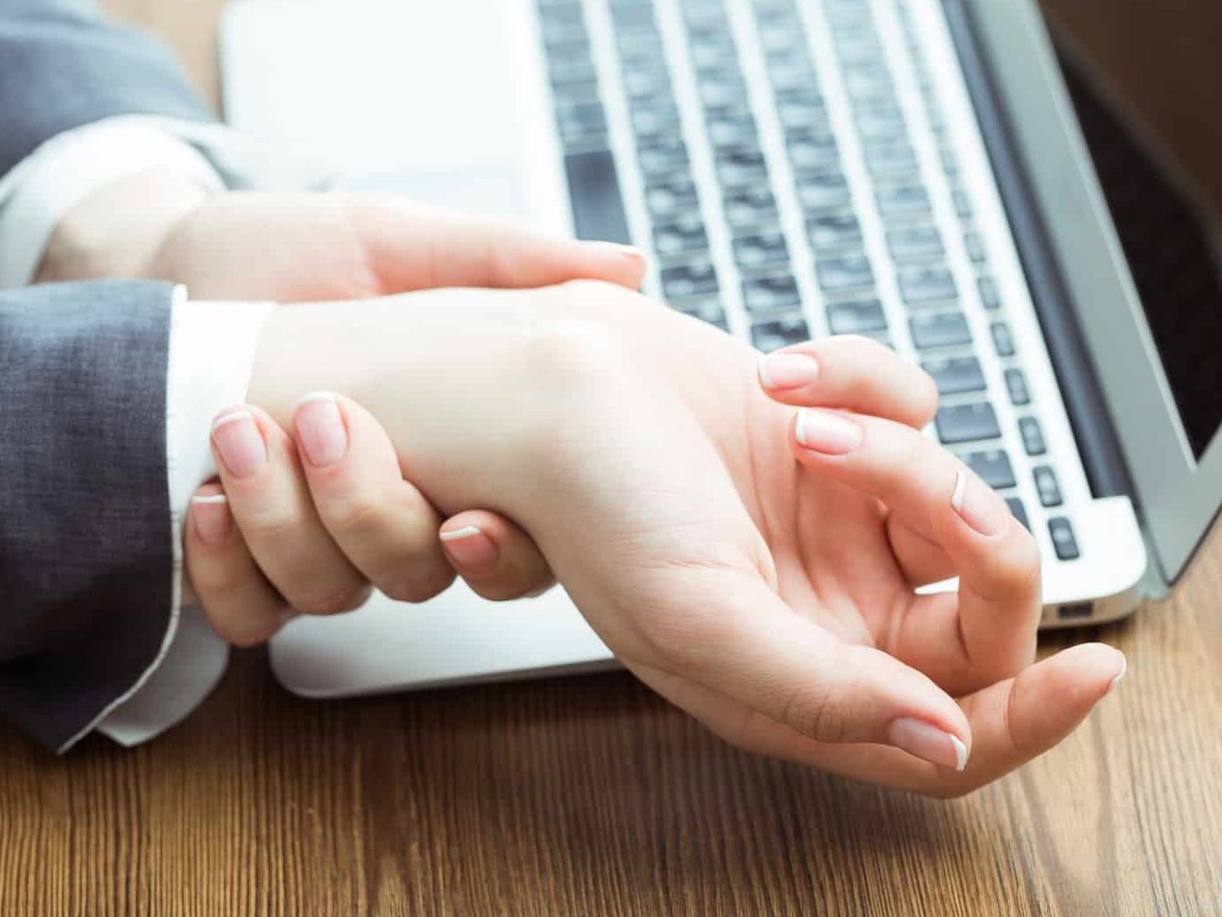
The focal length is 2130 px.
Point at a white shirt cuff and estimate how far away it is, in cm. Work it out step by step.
Position in the image: (190, 462)
Edge pixels: (154, 734), (217, 304)
Apparent size = √((217 - 154)² + (734 - 304)²) = 435 px
Physical size ≈ 10.5 cm
Distance from the camera = focal length · physical size / apparent size = 2130 · 10.5 / 435 = 51.4 cm
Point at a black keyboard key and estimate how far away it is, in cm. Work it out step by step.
Position in the image: (597, 197)
Edge pixels: (584, 153), (609, 241)
Apparent size = √((609 - 584)² + (241 - 153)²) = 91 px
Physical size ≈ 2.6 cm
Distance from the camera = focal length · physical size / apparent size = 2130 · 2.6 / 91 = 60.9 cm
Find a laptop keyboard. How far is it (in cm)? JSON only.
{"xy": [792, 187], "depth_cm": 60.4}
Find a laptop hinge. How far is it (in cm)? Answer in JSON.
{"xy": [1039, 262], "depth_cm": 58.6}
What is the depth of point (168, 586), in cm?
50.7
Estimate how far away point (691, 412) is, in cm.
51.6
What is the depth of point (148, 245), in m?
0.572
